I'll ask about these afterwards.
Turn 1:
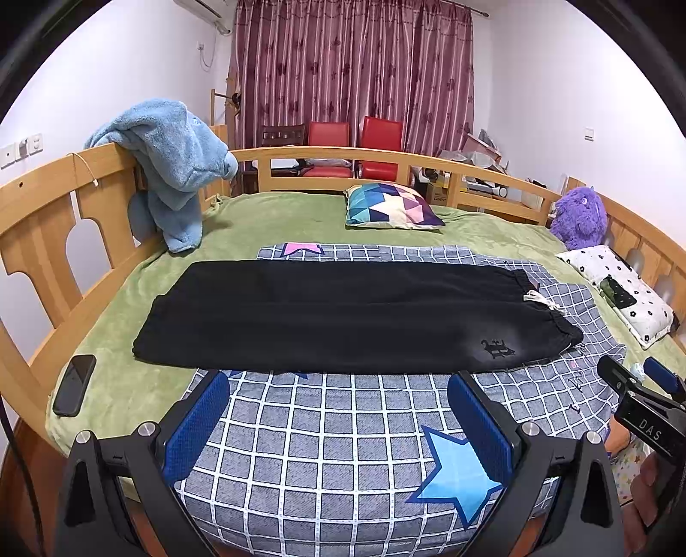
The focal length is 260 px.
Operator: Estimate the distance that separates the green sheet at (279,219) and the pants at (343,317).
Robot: Approximately 61.8 cm
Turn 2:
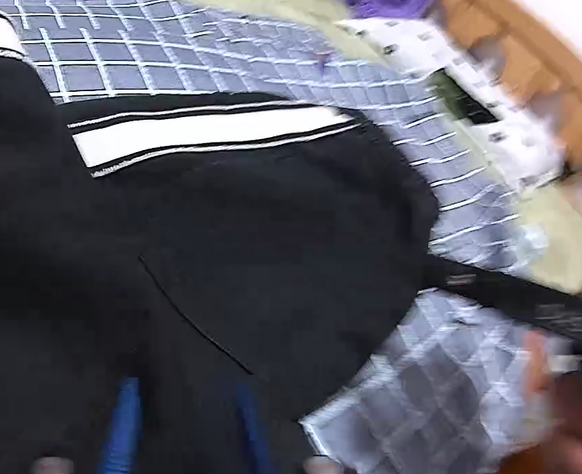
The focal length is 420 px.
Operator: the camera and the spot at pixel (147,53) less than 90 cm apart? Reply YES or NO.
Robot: YES
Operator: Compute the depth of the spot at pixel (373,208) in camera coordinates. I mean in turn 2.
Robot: Approximately 34.9 cm
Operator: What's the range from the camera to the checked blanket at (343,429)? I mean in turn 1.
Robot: Approximately 31.9 cm
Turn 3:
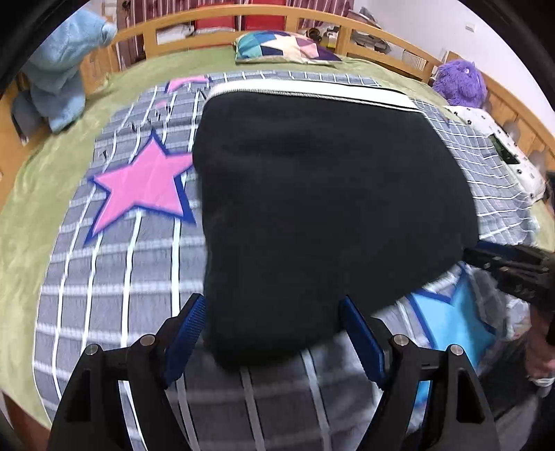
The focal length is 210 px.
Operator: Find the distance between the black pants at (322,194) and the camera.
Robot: Approximately 14.3 cm
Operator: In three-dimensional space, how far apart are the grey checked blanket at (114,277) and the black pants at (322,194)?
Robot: Approximately 17.4 cm
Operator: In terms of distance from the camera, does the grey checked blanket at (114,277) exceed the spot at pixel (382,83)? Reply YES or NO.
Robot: NO
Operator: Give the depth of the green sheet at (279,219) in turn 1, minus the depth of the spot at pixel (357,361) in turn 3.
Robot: 82.8 cm
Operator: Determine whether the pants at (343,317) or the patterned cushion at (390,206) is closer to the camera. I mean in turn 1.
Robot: The pants
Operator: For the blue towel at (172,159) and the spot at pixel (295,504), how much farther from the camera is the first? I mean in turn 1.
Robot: Approximately 28.7 cm
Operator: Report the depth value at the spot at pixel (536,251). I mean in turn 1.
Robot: Approximately 92.9 cm
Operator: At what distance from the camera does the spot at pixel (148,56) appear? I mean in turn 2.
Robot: Approximately 39.2 cm
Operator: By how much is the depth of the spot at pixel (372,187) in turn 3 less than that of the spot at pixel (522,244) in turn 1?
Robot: 82.2 cm
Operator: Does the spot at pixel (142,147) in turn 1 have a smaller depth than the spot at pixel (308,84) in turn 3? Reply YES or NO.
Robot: NO
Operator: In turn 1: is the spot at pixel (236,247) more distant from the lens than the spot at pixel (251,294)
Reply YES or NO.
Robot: YES
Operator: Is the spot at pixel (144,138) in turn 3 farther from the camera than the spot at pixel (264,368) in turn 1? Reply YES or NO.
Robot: NO
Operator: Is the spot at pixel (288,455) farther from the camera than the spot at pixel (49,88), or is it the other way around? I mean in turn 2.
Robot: The spot at pixel (49,88)
